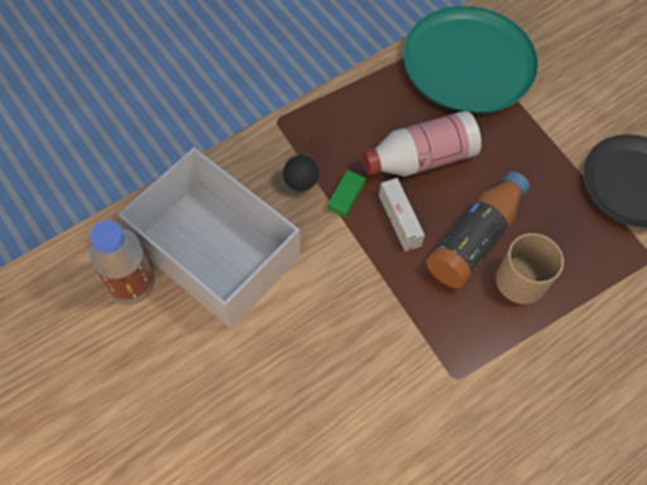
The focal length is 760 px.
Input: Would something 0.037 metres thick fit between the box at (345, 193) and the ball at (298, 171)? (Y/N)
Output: N.
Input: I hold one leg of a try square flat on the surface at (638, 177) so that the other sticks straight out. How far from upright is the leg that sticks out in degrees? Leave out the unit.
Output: 0
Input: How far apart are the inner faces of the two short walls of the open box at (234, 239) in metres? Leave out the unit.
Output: 0.151
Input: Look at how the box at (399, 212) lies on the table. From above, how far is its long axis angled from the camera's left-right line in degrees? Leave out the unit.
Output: 69
